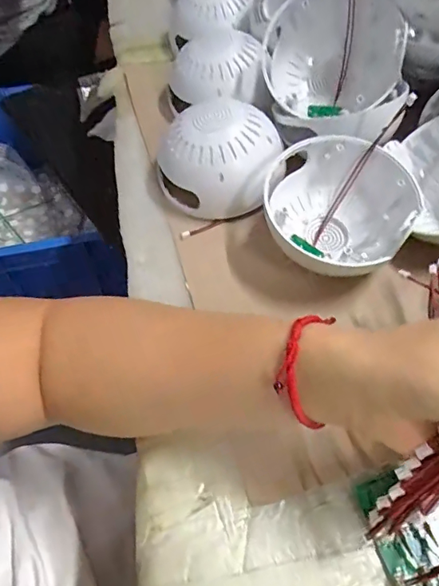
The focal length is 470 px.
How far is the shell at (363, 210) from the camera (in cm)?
37.0
